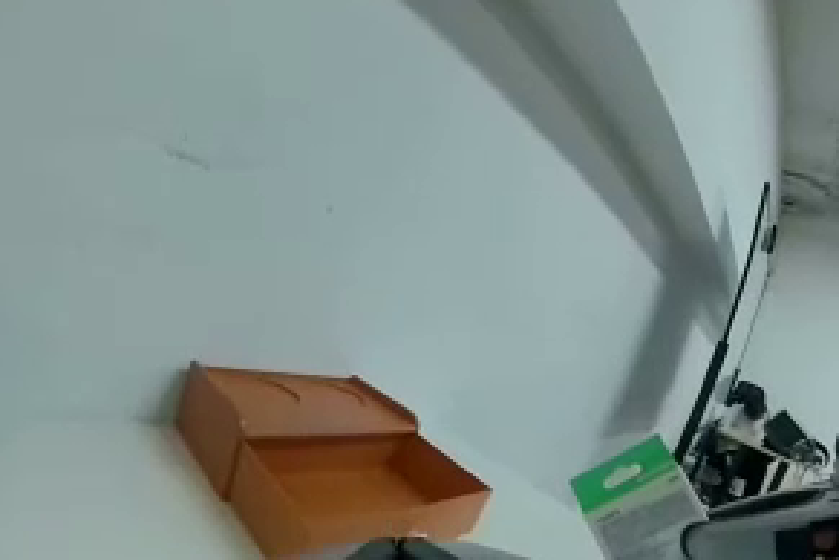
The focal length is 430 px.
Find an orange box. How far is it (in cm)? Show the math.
Location: (327, 454)
Opposite edges: (197, 461), (482, 482)
Size in pixels = √((482 - 197)² + (482 - 461)²) = 286 px
True size ≈ 30.9 cm
Distance = focal length · true size / size in pixels = 430 · 30.9 / 286 = 46.5 cm
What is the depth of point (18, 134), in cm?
29.5
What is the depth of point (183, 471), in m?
0.401
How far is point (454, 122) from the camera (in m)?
0.627
